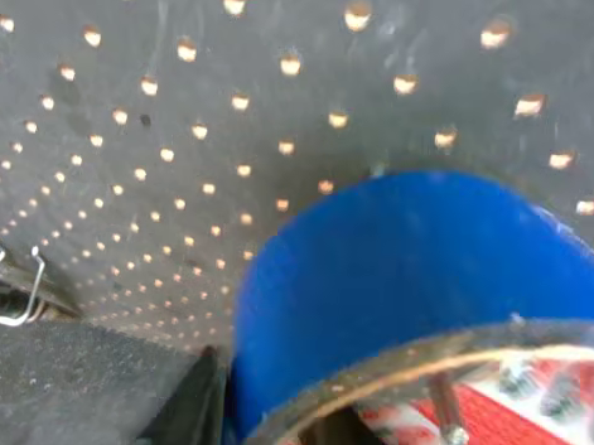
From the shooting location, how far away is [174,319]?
0.261 m

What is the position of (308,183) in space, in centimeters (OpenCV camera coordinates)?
(0.3, -1.3, 13.3)

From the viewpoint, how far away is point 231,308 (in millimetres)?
225

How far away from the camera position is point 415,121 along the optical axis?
0.108m

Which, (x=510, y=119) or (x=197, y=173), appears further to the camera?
(x=197, y=173)

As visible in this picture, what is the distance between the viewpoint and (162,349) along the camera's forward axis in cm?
31.2

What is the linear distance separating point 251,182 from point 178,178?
0.029 meters

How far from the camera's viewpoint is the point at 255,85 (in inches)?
4.28

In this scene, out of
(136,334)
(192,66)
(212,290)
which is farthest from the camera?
(136,334)

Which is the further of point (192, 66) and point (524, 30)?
point (192, 66)

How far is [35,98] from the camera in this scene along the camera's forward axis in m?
0.129

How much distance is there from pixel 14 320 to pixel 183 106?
0.303 metres

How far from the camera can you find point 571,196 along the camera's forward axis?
0.116m

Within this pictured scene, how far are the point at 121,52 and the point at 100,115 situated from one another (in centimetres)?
2.7

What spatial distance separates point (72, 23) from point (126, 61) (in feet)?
0.054

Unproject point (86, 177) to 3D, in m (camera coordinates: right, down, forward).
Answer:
(-0.083, -0.018, 0.155)

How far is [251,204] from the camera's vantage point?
0.148 meters

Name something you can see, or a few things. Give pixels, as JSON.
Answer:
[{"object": "blue roll", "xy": [423, 271]}, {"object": "bare double wire hook", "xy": [13, 290]}]
